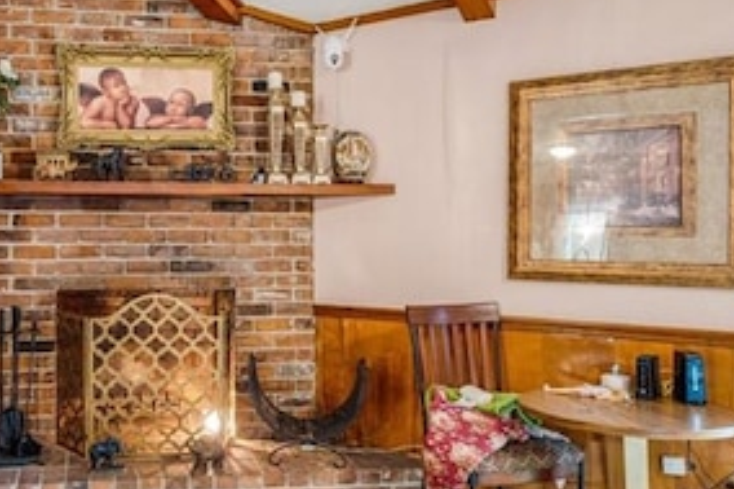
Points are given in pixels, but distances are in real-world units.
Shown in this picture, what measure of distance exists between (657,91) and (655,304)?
0.89 metres

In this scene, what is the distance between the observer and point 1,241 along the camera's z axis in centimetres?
330

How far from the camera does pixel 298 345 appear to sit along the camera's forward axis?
3933mm

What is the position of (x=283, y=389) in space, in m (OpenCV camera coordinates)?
(-0.49, 0.79, 3.88)

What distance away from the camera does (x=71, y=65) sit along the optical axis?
336cm

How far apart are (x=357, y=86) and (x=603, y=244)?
4.68 ft

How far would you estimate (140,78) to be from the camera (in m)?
3.50

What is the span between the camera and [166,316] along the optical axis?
3.36 meters

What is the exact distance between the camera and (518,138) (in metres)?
3.54

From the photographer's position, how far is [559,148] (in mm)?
3484

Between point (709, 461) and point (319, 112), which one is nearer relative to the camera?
point (709, 461)

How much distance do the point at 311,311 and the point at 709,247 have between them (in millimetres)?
1828

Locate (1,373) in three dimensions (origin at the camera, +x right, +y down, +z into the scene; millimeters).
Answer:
(-1830, 656, 3213)

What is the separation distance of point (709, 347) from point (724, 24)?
130cm

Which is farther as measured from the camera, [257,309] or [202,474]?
[257,309]

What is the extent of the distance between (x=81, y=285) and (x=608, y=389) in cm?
246

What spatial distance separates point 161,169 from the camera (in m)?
3.56

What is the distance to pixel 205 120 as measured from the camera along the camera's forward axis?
3630mm

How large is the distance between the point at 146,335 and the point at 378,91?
1767mm

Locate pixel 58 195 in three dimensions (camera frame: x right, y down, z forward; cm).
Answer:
(-157, -25, 330)
